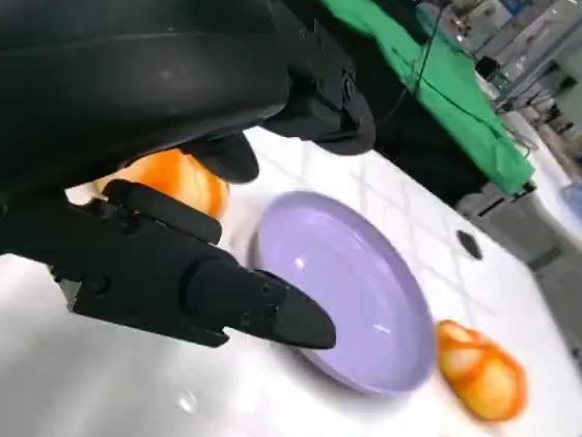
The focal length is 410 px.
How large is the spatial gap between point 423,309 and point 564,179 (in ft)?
4.357

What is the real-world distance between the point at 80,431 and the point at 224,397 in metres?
0.080

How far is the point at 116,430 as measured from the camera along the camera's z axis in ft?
0.655

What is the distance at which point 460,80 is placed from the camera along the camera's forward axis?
1008mm

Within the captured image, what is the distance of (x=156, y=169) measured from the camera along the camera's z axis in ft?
0.881

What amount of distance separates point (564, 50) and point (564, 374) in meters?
1.057

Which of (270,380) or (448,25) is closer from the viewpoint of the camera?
(270,380)

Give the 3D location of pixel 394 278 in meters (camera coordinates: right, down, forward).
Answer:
(0.106, 0.062, 0.418)

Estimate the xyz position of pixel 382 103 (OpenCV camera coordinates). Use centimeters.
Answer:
(17.5, -22.2, 78.0)

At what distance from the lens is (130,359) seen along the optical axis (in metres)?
0.225

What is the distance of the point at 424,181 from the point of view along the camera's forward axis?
0.879 meters

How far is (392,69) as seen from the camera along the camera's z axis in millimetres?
740

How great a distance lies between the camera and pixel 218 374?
25.1 cm

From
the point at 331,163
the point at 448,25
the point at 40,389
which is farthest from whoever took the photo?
the point at 448,25

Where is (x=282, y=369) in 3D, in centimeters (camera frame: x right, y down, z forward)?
(-0.6, 10.5, 28.4)

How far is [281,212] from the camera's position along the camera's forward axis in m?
0.365

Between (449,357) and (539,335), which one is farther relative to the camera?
(539,335)

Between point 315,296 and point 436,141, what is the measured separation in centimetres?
58.9

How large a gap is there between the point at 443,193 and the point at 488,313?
0.402 meters

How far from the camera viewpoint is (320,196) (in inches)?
15.62

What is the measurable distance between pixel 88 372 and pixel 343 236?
268 millimetres

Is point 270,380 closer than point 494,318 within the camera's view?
Yes

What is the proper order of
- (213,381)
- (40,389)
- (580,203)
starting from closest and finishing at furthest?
1. (40,389)
2. (213,381)
3. (580,203)
